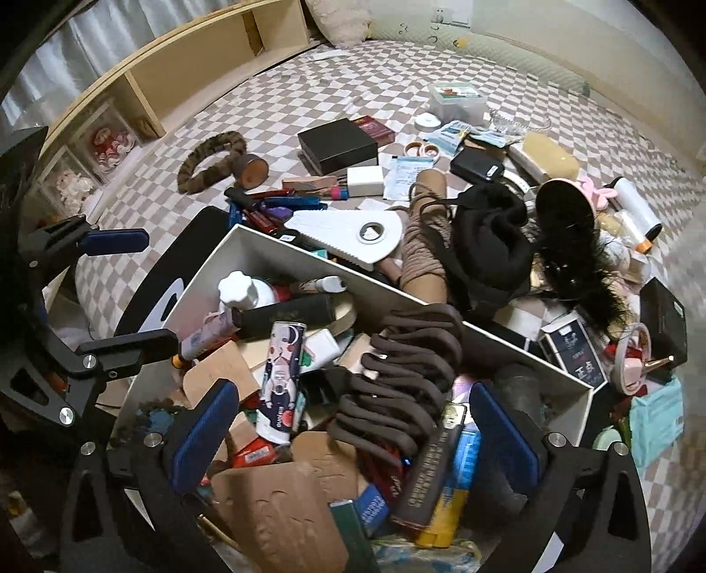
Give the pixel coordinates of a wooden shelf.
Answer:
(146, 84)

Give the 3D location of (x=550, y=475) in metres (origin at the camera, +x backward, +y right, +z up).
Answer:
(-0.049, 0.053, -0.048)

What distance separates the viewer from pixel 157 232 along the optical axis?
36.7 centimetres

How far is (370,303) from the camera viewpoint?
0.633 feet

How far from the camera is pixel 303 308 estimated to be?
0.603 feet

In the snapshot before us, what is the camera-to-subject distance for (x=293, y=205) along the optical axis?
0.354 m

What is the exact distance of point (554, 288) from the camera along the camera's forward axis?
9.84 inches

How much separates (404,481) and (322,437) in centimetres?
5.9

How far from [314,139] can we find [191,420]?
42.4 cm

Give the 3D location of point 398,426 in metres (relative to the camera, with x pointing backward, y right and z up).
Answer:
(-0.126, 0.021, -0.063)

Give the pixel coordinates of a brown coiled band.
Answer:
(397,379)

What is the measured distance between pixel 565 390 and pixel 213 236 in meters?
0.438

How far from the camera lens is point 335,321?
0.190 meters

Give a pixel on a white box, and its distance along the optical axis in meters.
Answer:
(247, 251), 0.228 meters

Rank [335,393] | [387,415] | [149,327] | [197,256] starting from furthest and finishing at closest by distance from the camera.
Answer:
[197,256], [149,327], [335,393], [387,415]

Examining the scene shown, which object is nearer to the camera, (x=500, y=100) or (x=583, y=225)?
(x=583, y=225)

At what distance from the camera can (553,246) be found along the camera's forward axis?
0.258m

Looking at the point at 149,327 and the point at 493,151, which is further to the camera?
the point at 493,151

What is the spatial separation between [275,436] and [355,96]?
66.8 cm

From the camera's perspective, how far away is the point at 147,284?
322mm
